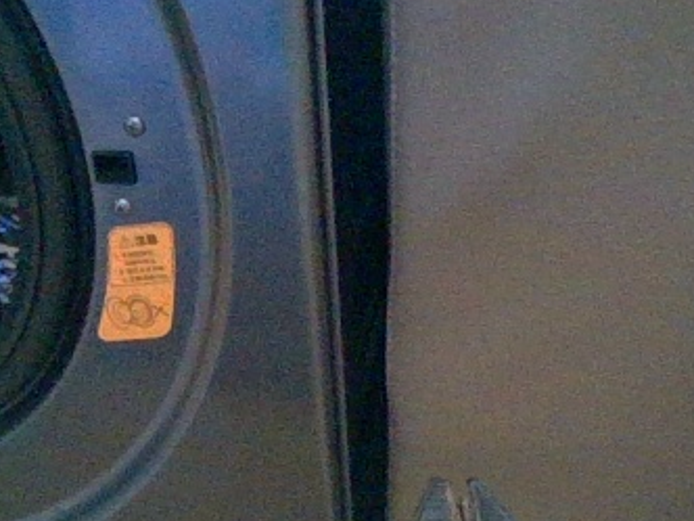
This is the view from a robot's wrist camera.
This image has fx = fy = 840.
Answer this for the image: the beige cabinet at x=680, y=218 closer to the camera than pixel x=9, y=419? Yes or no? Yes
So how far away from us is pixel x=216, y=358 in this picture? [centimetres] 38.3 centimetres
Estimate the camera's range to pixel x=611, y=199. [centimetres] 33.5 centimetres
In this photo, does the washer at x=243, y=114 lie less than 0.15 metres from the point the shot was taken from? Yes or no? No
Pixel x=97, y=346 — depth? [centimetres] 39.5 centimetres
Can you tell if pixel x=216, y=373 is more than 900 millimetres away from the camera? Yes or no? No
